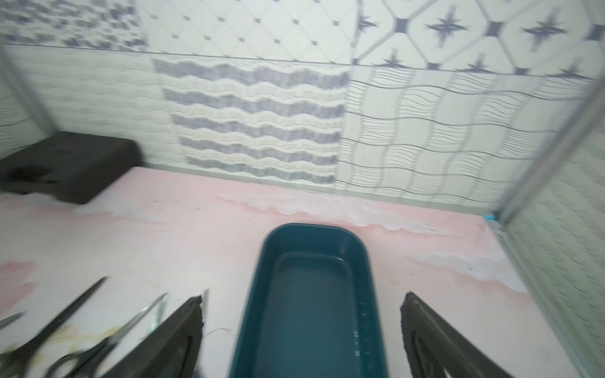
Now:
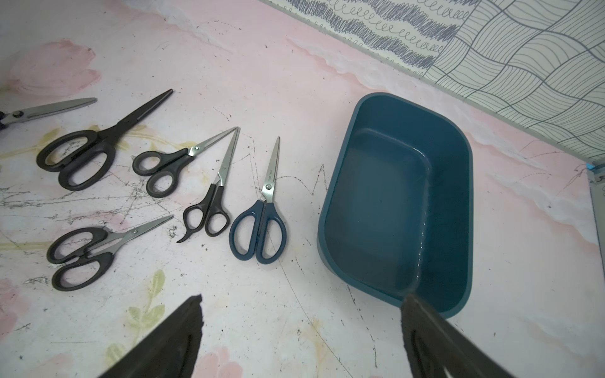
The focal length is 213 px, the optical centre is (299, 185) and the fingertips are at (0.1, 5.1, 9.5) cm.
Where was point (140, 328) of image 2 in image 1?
out of view
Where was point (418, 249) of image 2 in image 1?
[356, 359]
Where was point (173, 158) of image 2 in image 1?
[91, 355]
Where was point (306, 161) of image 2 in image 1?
[233, 305]
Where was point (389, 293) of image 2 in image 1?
out of view
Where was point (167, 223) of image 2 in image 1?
out of view
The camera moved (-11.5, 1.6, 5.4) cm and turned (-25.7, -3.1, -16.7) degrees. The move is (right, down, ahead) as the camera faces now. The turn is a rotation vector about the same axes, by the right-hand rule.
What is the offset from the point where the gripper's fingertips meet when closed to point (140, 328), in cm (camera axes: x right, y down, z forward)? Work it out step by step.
Same point in image 1: out of view, so can't triangulate
Depth ≈ 21.3 cm
Right of the camera ≈ -16.0 cm
Down from the camera ≈ 13.4 cm
Offset = (right, down, depth) - fingertips = (-16.0, 13.4, 21.3) - (0.1, 5.1, 9.5) = (-16.1, 8.3, 11.8) cm
Between the fingers? no
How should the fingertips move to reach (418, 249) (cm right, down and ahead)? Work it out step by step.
Same point in image 1: (356, 359)
Lens distortion: small
Without the rotation = (356, 359) rotated by (25.7, 3.1, 16.7) degrees = (325, 246)
Disparity in x = 325 - 418 = -93 px
Pixels from centre = 325 - 299 = 26 px
Depth = (focal length · move right - pixels from centre · move ahead) / disparity = (213 · (-11.5) - 26 · 5.4) / (-93) = (-2449.5 - 140.4) / (-93) = -2589.9 / (-93) = 27.8 cm
Right of the camera ≈ 15.6 cm
Down from the camera ≈ 7.8 cm
Offset = (right, down, depth) - fingertips = (15.6, 7.8, 27.8) - (0.1, 5.1, 9.5) = (15.5, 2.7, 18.3) cm
Between the fingers? no
